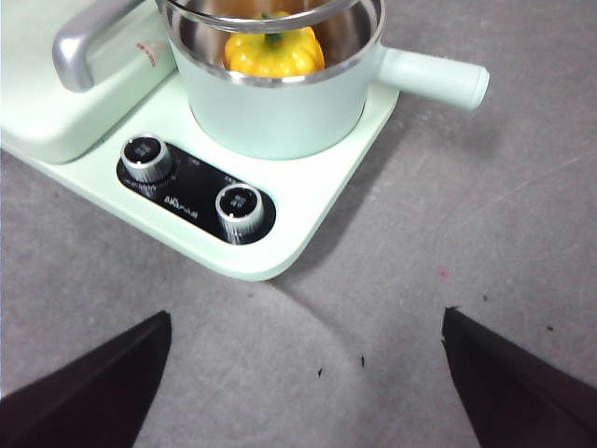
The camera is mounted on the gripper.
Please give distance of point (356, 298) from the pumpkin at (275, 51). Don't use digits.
Twenty-one centimetres

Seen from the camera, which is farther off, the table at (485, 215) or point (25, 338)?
The table at (485, 215)

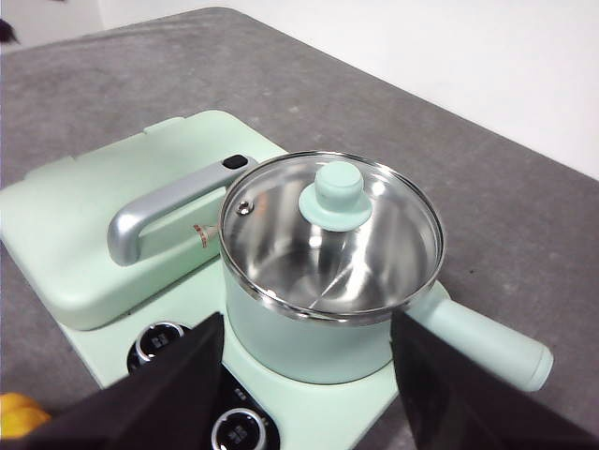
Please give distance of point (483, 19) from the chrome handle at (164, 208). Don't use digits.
Fifty-six centimetres

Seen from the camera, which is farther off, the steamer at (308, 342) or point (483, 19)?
Point (483, 19)

